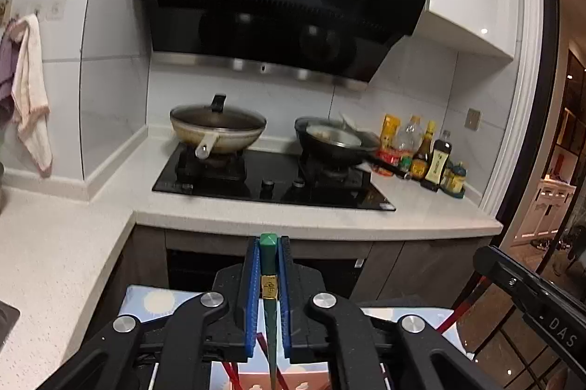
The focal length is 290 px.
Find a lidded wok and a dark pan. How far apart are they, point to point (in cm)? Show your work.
Lidded wok: pixel (216, 128), depth ~ 81.3 cm
Dark pan: pixel (333, 142), depth ~ 87.9 cm
Difference in the image plane ~ 35.3 cm
Depth difference = 87.9 - 81.3 = 6.6 cm
Total distance = sqrt(difference in the image plane**2 + depth difference**2) = sqrt(35.3**2 + 6.6**2) = 35.9 cm
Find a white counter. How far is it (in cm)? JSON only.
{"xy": [314, 216], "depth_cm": 77.1}
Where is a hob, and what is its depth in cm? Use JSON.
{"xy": [272, 184], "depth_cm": 83.8}
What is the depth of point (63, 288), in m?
0.373
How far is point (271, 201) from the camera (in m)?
0.811
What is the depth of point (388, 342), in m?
0.063
